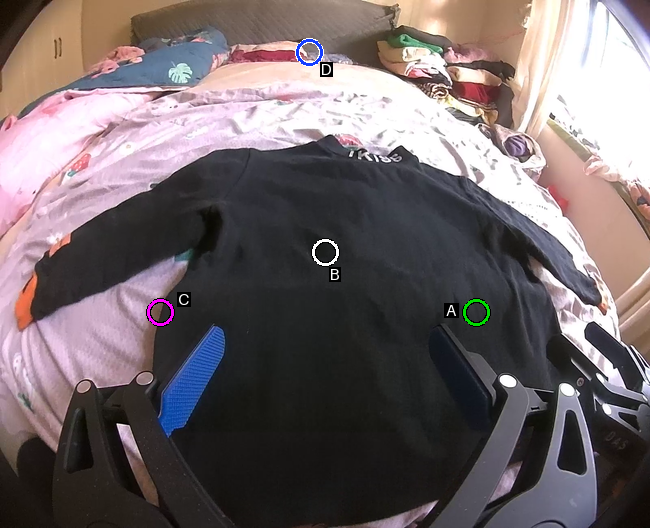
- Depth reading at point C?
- roughly 0.168 metres
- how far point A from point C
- roughly 0.284 metres
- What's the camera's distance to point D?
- roughly 1.413 metres
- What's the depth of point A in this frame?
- roughly 0.207 metres
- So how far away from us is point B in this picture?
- roughly 0.240 metres
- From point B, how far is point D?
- roughly 1.951 metres
